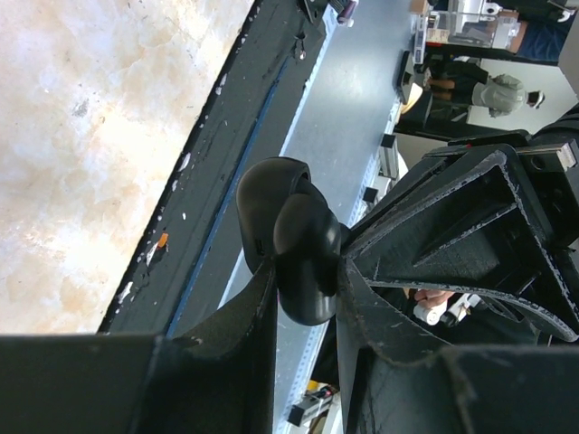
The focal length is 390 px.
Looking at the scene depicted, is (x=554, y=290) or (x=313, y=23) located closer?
(x=554, y=290)

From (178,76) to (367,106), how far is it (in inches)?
17.88

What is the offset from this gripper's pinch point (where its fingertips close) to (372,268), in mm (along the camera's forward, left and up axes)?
(14, -27, -2)

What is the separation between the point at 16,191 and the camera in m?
0.176

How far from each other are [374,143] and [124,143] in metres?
0.600

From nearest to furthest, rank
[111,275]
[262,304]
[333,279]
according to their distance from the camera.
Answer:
[262,304] < [333,279] < [111,275]

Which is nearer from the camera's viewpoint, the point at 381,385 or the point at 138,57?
the point at 381,385

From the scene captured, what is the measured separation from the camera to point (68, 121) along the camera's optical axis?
190 millimetres

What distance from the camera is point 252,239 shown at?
14.7 centimetres

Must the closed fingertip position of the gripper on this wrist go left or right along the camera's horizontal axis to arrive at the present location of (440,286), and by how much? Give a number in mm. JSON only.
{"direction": "right", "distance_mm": 58}

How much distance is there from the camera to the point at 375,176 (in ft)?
2.795

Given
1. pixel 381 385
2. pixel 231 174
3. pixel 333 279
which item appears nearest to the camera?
pixel 381 385

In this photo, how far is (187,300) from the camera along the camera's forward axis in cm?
31.0

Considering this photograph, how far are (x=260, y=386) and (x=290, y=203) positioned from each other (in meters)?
0.062

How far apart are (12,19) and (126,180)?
93 millimetres

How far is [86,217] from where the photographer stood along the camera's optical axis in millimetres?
213

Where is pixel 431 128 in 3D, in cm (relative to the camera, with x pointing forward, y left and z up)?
(424.0, -157.8, 97.5)

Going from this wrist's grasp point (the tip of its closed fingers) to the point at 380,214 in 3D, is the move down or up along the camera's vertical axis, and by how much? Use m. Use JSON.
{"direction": "up", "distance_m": 0.020}

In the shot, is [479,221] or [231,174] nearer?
[479,221]

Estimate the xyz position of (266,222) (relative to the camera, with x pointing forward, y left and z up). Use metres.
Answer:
(0.140, 0.008, -0.002)

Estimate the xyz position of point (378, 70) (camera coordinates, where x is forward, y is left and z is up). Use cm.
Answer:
(64.9, -15.0, 24.7)

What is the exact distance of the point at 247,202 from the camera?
14.2cm

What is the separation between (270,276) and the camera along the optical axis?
0.126 m

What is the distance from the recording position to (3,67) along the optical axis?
159 mm

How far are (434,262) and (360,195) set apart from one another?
594 millimetres

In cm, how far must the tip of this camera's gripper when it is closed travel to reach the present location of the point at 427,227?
5.6

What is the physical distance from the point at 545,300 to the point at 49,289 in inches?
9.57
